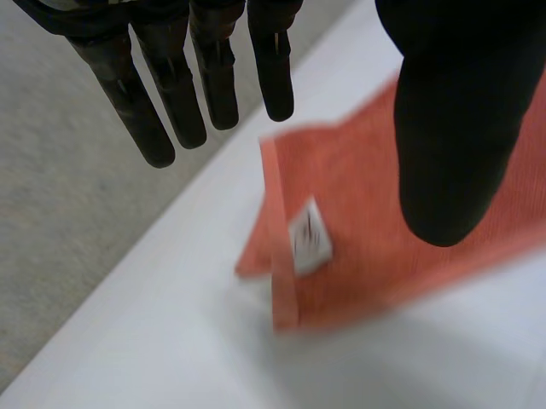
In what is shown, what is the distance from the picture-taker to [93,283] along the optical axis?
0.532 m

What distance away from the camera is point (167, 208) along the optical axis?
0.587 m

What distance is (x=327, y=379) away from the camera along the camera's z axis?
179mm

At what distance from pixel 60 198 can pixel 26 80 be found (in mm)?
170

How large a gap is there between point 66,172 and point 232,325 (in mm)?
397

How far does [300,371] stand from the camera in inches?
7.52

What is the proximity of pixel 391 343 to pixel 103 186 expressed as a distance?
496 millimetres

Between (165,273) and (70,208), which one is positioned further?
(70,208)

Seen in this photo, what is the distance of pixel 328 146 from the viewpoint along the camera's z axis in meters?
0.347

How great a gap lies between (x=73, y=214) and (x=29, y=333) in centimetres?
18.6

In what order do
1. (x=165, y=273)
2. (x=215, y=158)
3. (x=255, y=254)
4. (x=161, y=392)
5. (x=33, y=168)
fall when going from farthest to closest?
(x=215, y=158), (x=33, y=168), (x=165, y=273), (x=255, y=254), (x=161, y=392)

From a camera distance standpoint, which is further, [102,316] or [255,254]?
[102,316]

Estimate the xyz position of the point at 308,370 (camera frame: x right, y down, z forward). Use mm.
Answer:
(20, 93, 189)

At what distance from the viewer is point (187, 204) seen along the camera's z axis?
52.8 cm

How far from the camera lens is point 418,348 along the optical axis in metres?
0.164

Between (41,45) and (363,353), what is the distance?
1.852ft

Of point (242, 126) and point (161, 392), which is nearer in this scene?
point (161, 392)

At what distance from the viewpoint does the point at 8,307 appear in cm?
47.4

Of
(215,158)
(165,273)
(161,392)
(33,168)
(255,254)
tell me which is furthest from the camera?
(215,158)

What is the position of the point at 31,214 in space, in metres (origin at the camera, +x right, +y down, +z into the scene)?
(-0.349, 0.010, 0.479)

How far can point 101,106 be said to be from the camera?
51.7 cm

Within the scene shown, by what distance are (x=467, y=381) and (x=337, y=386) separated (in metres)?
0.062

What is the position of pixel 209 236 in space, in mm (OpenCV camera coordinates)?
(-75, 34, 389)
